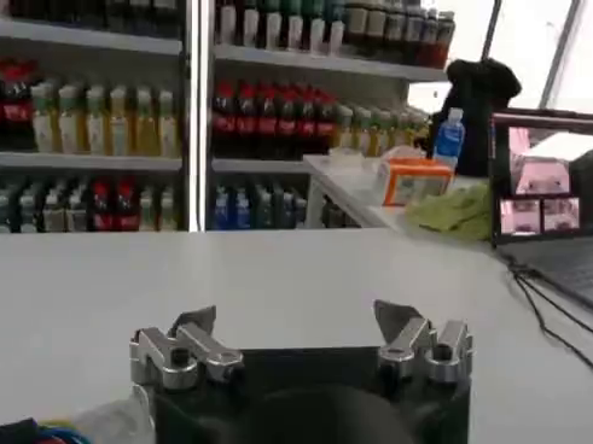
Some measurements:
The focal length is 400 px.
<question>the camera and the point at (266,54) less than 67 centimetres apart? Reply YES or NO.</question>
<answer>NO</answer>
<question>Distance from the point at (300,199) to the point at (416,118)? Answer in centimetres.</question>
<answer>Around 53.5 centimetres</answer>
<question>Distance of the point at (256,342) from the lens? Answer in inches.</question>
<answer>Around 16.0 inches</answer>
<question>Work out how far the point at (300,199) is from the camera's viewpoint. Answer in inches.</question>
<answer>Around 59.0 inches</answer>
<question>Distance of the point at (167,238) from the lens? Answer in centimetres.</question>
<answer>Around 60.4 centimetres</answer>
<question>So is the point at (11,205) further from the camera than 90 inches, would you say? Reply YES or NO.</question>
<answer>NO</answer>
